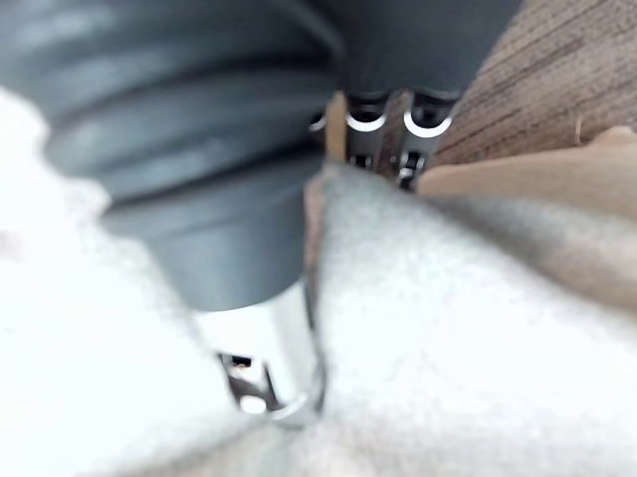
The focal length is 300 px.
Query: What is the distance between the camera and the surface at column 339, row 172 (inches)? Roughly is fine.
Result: Somewhere near 4in.
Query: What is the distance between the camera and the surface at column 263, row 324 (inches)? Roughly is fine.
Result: Somewhere near 3in.
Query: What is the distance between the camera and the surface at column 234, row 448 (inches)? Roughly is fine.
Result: Somewhere near 4in.
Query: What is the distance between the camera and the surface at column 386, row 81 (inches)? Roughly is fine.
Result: Somewhere near 3in.
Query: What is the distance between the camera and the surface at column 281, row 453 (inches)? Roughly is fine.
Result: Somewhere near 4in.
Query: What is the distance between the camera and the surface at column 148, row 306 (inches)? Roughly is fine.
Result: Somewhere near 4in.
